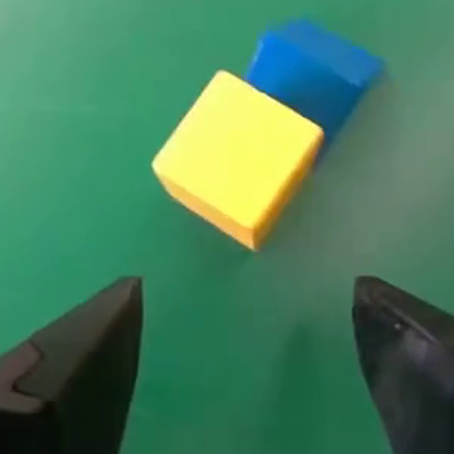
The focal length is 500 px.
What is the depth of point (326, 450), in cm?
13.4
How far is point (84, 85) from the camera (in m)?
0.16
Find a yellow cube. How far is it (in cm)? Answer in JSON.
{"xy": [240, 159], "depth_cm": 11.8}
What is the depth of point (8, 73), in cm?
16.3
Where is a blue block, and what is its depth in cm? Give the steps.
Location: (318, 70)
Opposite edges: (263, 34), (356, 103)
Size in the image = √((356 - 263)² + (103 - 34)²) = 116 px
True size ≈ 3.4 cm
Distance from the camera = focal length · true size / size in the image = 500 · 3.4 / 116 = 14.7 cm
